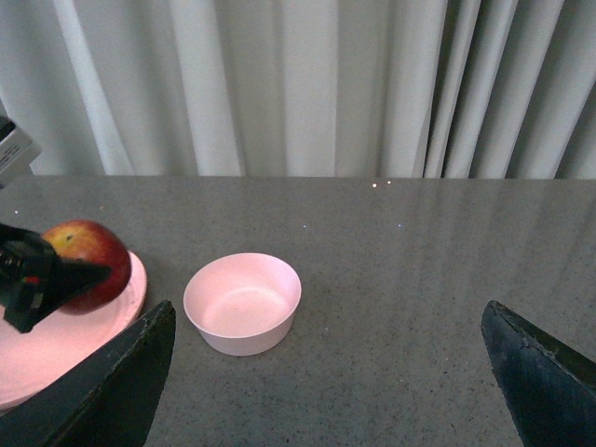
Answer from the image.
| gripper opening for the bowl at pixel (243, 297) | 11.8 cm |
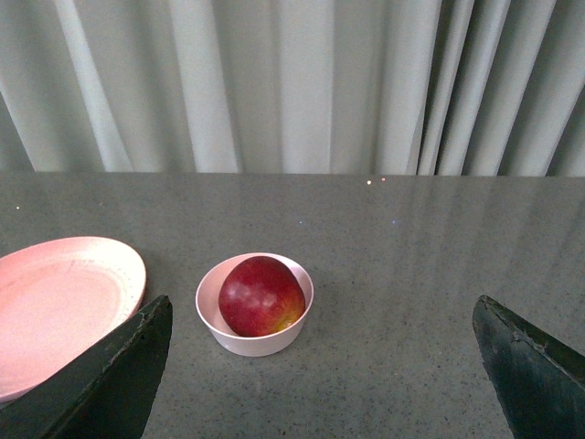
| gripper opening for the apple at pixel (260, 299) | 8.1 cm |
